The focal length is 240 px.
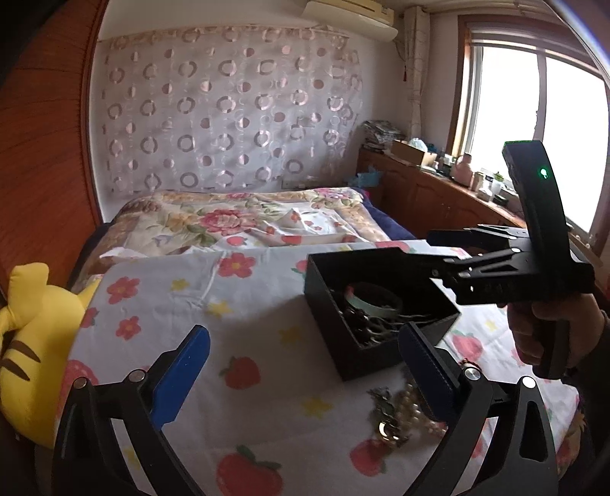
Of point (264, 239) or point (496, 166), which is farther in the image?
point (496, 166)

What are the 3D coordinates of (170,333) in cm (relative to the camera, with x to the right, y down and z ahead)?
(-14.0, 7.7, 20.9)

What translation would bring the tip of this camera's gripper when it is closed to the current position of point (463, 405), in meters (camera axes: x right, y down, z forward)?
(0.048, 0.009, -0.083)

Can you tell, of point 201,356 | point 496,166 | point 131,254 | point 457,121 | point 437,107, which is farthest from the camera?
point 437,107

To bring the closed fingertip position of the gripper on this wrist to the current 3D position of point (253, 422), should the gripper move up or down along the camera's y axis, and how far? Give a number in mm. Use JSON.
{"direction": "down", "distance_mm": 95}

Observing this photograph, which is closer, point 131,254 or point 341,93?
point 131,254

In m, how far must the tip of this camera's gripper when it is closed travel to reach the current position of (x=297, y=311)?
0.132

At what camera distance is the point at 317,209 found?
3.933 feet

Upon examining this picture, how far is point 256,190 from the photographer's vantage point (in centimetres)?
199.7

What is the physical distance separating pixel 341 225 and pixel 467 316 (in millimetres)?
801

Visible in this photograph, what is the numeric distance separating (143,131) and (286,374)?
6.640 feet

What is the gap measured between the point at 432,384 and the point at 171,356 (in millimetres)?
102

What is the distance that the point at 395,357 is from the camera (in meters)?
0.192

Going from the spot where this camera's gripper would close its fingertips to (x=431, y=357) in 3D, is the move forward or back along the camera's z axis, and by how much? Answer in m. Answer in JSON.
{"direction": "back", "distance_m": 0.054}

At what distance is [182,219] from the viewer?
37.18 inches

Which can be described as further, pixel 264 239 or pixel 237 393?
pixel 264 239

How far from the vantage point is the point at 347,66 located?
153.6cm

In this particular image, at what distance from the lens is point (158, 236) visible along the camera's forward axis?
80.1 centimetres

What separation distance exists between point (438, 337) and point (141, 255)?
83.0 centimetres

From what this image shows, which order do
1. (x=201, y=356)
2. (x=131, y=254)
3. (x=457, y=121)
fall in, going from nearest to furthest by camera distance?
(x=201, y=356)
(x=131, y=254)
(x=457, y=121)

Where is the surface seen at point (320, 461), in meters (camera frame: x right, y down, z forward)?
(0.012, 0.152, 0.128)

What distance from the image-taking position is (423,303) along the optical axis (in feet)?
0.804

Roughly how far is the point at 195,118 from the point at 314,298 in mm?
1871

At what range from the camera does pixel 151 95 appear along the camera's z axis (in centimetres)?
117.8

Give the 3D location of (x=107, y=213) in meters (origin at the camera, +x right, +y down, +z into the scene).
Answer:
(-1.771, -0.414, 1.523)

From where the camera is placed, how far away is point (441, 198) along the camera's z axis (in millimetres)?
1335

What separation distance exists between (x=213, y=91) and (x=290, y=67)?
2.132 feet
